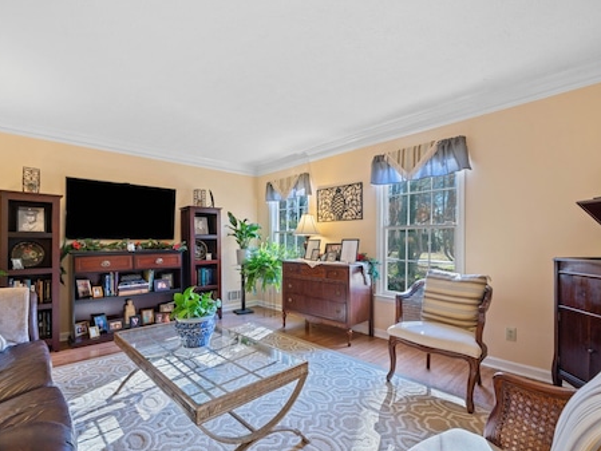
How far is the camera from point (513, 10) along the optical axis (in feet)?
6.02

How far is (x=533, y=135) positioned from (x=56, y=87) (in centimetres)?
408

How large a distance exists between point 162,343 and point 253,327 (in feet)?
6.30

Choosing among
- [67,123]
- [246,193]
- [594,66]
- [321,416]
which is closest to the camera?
[321,416]

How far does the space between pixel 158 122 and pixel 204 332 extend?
2.49 meters

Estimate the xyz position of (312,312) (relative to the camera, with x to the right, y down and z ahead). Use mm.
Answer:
(138, 1085, 3645)

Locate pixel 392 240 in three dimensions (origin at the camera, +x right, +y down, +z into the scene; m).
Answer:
(1.09, 0.19, 3.60)

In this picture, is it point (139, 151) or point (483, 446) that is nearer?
point (483, 446)

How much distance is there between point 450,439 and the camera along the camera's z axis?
3.44 ft

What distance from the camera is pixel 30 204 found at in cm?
322

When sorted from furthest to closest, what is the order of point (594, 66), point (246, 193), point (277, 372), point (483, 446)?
point (246, 193)
point (594, 66)
point (277, 372)
point (483, 446)

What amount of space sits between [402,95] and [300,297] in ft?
8.22

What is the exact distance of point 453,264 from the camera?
3.11 meters

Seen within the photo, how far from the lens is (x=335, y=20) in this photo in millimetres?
1884

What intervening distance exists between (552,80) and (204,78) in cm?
281

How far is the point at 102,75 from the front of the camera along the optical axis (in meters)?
2.39

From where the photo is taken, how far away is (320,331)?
12.5ft

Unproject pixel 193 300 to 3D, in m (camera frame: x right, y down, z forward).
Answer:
(-0.74, 0.52, 2.01)

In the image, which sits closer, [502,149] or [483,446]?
[483,446]

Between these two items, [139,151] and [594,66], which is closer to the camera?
[594,66]

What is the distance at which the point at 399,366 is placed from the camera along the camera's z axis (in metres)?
2.74

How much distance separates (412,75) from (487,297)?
1829 millimetres

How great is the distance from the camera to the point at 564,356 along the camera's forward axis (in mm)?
2063
